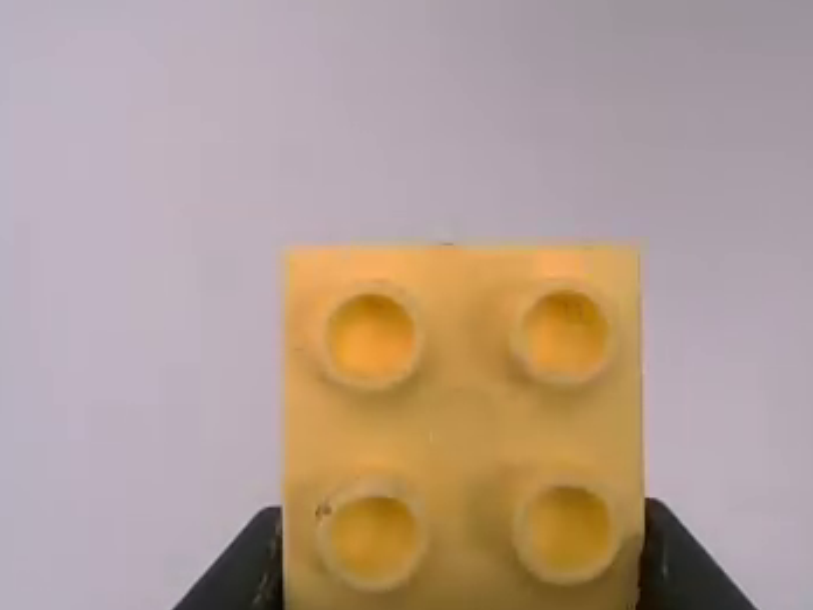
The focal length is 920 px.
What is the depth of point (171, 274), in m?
0.337
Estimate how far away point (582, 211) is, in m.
0.332
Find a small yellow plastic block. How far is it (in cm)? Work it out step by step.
Position in the image: (463, 382)
Endpoints: (286, 482), (641, 482)
Size in pixels = 641 - 286 = 355 px
Physical size ≈ 3.1 cm
Distance = focal length · physical size / size in pixels = 920 · 3.1 / 355 = 8.0 cm
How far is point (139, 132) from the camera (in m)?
0.357
